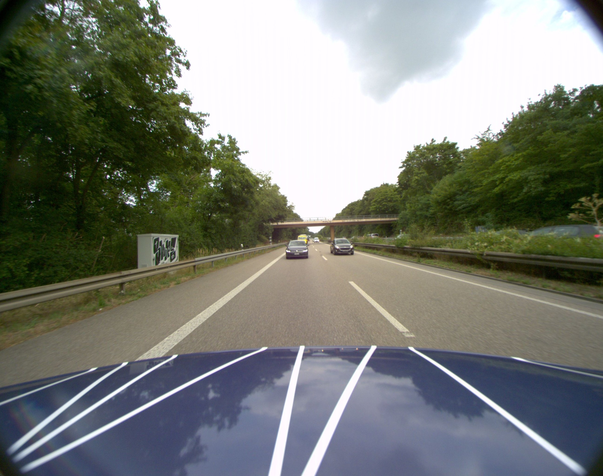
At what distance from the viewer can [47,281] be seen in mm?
6603

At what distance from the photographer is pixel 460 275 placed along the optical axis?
27.1 ft

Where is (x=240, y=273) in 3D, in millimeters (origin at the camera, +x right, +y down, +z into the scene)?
(-3134, 1678, 10619)

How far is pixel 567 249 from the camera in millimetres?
5658

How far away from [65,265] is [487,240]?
14942mm

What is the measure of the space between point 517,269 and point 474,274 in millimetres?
1372

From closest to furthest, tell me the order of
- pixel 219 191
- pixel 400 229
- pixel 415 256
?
pixel 415 256 → pixel 219 191 → pixel 400 229

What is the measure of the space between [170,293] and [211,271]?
457 cm

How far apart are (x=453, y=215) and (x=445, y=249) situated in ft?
94.6

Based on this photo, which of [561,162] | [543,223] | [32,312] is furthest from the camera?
[543,223]

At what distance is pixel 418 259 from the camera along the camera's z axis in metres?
12.6

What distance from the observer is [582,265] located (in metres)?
5.05

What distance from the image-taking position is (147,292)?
6850 mm

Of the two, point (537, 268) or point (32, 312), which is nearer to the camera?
point (32, 312)

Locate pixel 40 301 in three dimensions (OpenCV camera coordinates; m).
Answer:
(-5.12, 1.20, 4.14)

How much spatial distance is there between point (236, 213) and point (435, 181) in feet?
148

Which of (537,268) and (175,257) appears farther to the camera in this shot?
(175,257)

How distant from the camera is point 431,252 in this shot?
11.2 m

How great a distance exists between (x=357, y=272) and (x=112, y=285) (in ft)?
28.3

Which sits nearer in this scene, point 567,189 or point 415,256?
point 415,256

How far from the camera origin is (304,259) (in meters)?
16.2

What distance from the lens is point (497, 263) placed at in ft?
24.1

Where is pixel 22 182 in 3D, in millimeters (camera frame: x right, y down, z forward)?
(-8891, -1842, 6722)
